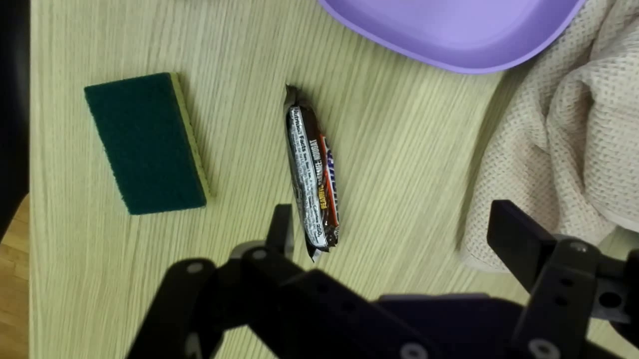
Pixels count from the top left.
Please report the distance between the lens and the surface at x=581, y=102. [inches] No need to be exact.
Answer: 9 inches
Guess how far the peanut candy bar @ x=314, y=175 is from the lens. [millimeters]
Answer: 281 millimeters
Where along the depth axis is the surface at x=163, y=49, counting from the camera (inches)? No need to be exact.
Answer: 11 inches
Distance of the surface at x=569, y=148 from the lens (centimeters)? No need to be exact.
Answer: 24 centimeters
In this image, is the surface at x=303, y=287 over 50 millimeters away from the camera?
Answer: yes
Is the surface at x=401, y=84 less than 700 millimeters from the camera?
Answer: yes
